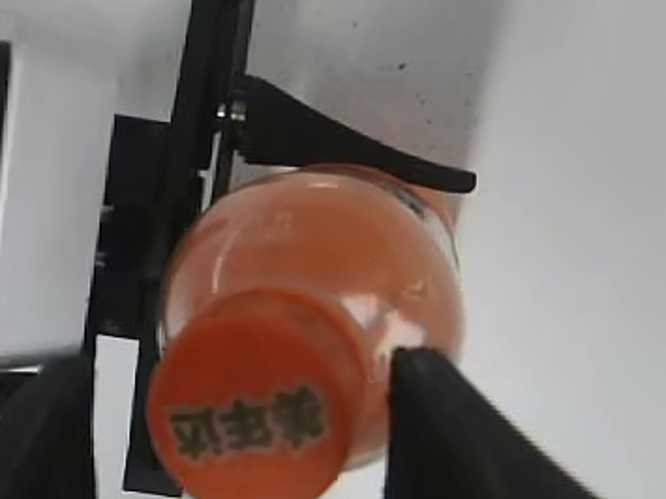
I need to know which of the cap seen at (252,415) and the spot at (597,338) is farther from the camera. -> the spot at (597,338)
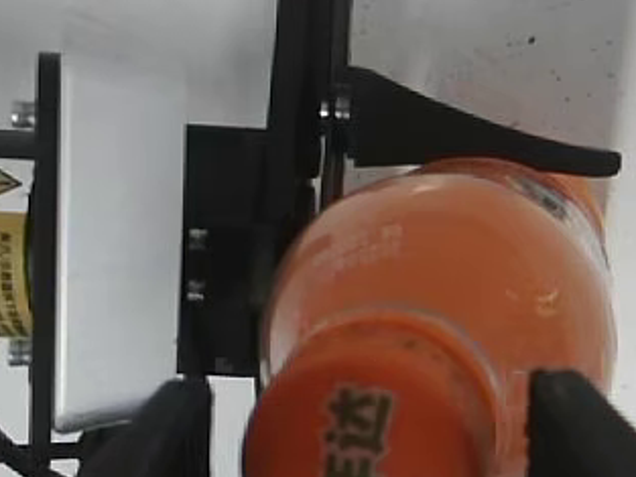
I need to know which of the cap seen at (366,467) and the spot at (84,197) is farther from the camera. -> the spot at (84,197)
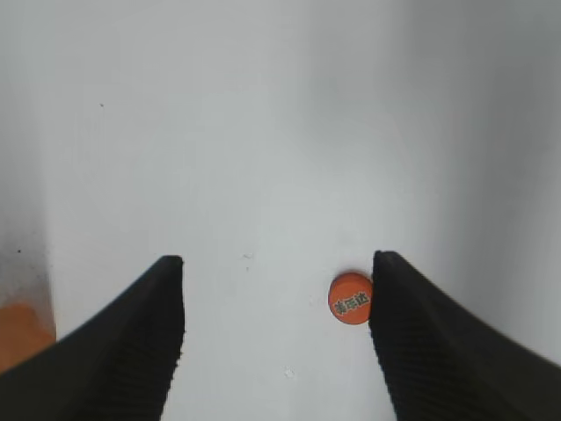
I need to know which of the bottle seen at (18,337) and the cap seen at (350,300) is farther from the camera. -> the bottle
